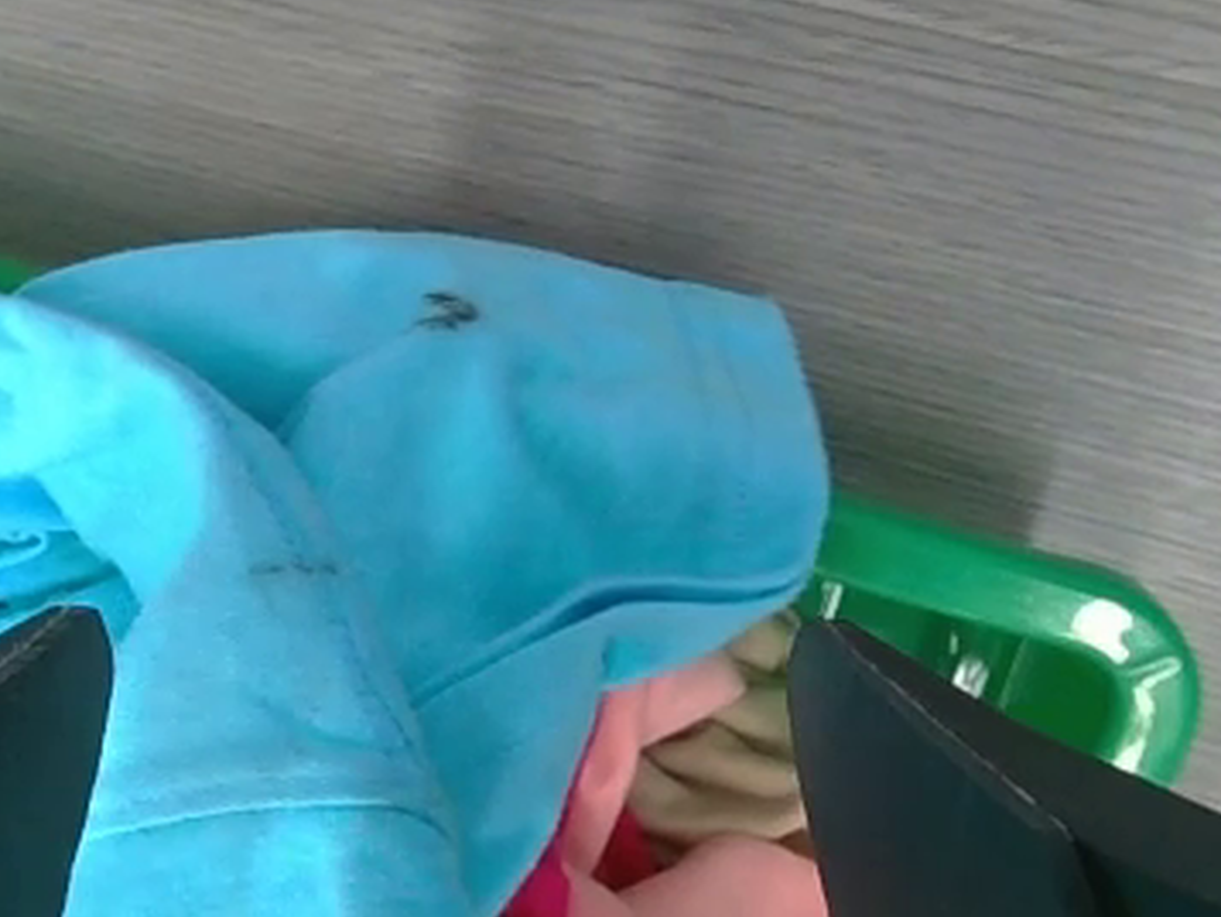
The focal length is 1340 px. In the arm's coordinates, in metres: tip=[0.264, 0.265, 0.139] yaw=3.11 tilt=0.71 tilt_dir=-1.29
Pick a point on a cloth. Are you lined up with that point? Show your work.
Cloth: at (384, 494)
Going straight down, the gripper lands at: (525, 550)
Error right in the picture ≈ -0.020 m
Error up in the picture ≈ 0.006 m
Picture right, in the arm's axes = (cos(yaw), sin(yaw)) = (cos(3.11), sin(3.11)) = (-1.000, 0.032)
Picture up, in the arm's axes = (-sin(yaw), cos(yaw)) = (-0.032, -1.000)
Move = error right · picture right + error up · picture up = -0.020 · (-1.000, 0.032) + 0.006 · (-0.032, -1.000) = (0.020, -0.007) m
New position = tip + move = (0.264, 0.265) + (0.020, -0.007) = (0.284, 0.258) m
Distance to move = √(0.020² + (-0.007)²) = 0.021 m
Lined up (within 0.02 m)? 0.021 ≥ 0.02, so no
